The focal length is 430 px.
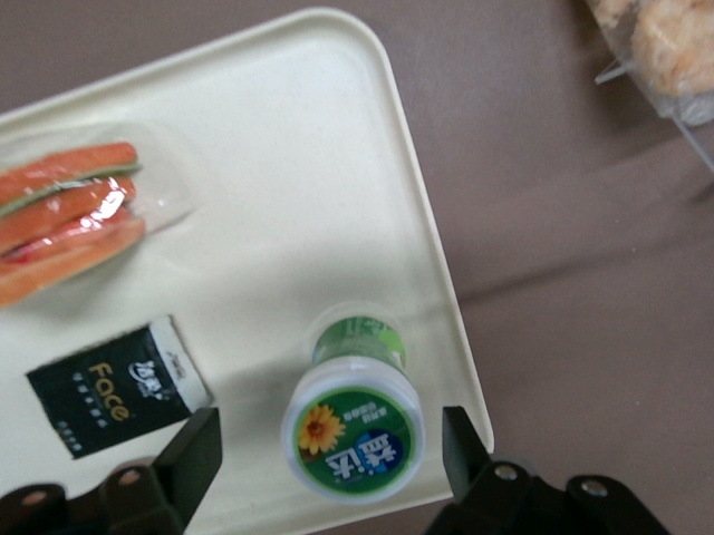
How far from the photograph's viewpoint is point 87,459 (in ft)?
0.836

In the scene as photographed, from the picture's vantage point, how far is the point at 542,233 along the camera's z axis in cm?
22.8

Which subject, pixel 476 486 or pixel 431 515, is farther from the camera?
pixel 431 515

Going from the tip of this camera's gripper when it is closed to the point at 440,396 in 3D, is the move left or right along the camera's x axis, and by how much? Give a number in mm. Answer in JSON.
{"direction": "right", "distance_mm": 54}

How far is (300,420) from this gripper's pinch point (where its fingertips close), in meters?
0.013

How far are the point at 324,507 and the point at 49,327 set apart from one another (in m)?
0.190

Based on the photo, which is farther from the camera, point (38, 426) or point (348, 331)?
point (38, 426)

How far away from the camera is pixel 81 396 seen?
217mm

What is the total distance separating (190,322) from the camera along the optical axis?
23.9cm

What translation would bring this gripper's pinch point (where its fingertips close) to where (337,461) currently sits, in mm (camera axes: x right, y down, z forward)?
(1, 20, 6)

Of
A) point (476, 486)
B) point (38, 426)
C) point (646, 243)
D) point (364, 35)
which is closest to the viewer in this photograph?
point (476, 486)

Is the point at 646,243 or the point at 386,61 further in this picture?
the point at 646,243

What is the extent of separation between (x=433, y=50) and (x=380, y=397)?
0.554ft

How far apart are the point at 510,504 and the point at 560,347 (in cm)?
17.2

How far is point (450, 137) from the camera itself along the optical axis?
22.1 cm

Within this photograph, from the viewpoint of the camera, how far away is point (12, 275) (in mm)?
166

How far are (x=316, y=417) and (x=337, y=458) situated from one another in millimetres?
18

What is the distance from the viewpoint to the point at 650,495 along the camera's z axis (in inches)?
9.99

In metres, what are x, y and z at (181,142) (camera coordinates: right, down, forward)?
(-0.094, -0.066, 0.222)

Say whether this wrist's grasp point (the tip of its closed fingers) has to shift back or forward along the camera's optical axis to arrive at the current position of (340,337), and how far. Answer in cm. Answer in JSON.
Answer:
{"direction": "forward", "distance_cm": 5.2}

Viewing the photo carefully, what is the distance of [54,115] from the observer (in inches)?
8.55

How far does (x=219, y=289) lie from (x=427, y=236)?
0.383ft

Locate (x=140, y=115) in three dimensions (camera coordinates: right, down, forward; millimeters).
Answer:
(-115, -79, 220)

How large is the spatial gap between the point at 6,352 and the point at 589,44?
355 millimetres

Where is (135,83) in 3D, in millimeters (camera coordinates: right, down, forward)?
(-115, -94, 216)

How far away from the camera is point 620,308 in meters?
0.234

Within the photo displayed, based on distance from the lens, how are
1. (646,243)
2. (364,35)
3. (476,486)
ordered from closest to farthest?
1. (476,486)
2. (364,35)
3. (646,243)
